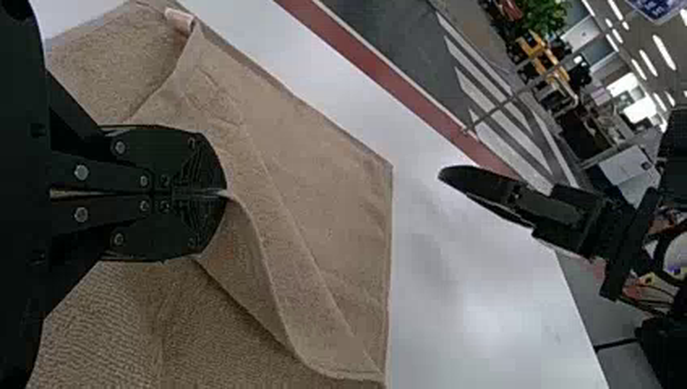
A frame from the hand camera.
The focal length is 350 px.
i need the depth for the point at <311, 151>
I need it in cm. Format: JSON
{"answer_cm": 37.5}
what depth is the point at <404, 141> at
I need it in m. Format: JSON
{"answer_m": 0.548}
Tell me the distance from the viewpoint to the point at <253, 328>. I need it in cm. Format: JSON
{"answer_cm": 23.0}
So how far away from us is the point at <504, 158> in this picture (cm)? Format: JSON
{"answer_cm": 405.0}
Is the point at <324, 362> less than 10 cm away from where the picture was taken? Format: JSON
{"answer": false}
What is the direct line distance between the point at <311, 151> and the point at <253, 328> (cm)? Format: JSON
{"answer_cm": 19.9}
